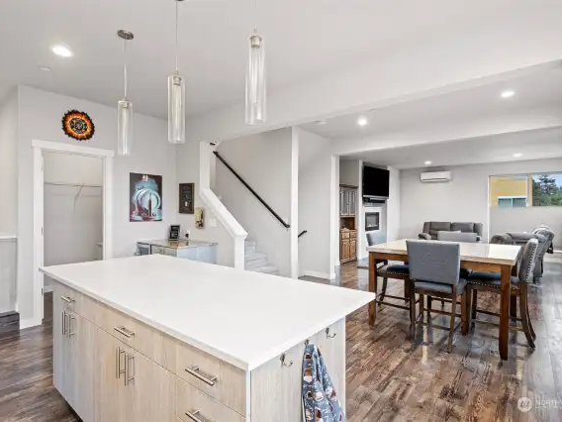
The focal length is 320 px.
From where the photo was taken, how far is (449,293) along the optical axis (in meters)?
3.00

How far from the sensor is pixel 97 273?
2120mm

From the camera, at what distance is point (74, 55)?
283 centimetres

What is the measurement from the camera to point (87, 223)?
208 inches

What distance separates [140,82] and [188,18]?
1438mm

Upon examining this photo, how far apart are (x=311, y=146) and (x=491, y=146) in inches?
145

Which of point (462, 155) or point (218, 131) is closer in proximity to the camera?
point (218, 131)

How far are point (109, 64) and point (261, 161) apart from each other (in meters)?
2.85

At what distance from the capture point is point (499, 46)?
2.33 metres

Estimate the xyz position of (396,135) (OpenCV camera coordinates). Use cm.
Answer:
(191, -125, 543)

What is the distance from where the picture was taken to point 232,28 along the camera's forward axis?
7.93 feet

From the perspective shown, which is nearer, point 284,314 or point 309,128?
point 284,314

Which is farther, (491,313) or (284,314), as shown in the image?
(491,313)

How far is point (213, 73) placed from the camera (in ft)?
10.6

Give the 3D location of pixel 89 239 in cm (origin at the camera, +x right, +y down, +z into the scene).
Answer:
(-317, 47, 531)

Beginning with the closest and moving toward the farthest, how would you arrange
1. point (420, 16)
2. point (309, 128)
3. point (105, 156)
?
point (420, 16) → point (105, 156) → point (309, 128)

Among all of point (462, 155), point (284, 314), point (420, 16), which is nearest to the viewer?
point (284, 314)

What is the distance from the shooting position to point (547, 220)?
8.26 m

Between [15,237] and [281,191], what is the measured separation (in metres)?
3.44

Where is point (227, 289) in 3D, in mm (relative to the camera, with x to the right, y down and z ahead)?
(-291, 423, 1739)

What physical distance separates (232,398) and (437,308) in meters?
3.81

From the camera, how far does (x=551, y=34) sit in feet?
7.09

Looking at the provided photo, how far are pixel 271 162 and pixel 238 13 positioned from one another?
3169 mm
